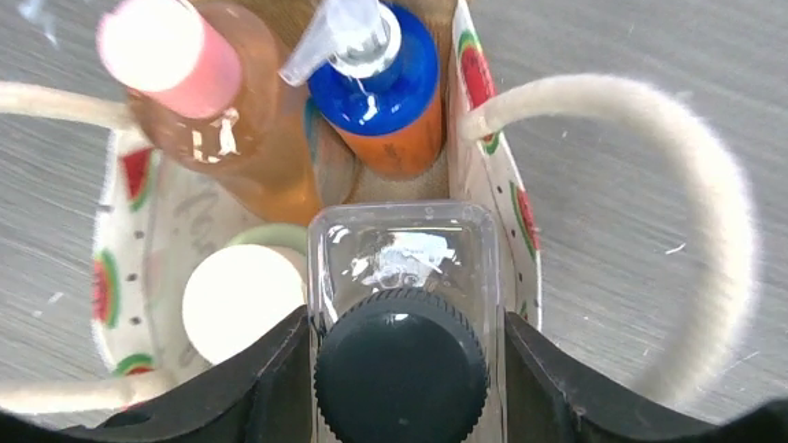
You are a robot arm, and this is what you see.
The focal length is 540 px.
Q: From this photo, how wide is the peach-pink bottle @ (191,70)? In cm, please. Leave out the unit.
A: 5.7
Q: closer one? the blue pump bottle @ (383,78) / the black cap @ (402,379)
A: black cap
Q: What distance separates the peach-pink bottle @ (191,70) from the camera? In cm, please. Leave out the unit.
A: 15.6
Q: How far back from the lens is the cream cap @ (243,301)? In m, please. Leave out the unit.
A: 0.198
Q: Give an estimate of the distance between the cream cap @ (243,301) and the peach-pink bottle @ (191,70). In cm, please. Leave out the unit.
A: 8.2
